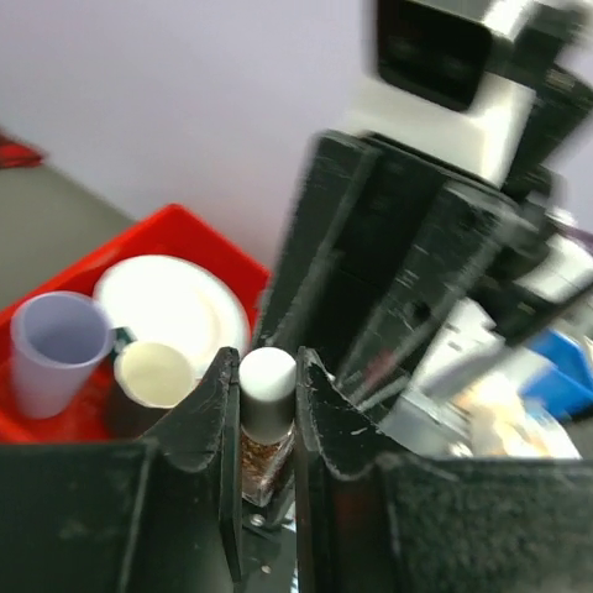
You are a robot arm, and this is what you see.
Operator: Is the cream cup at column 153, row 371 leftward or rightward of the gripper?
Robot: left
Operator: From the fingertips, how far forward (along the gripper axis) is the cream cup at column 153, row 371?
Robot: 18.9 cm
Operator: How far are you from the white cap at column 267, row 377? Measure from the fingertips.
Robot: 2.9 cm
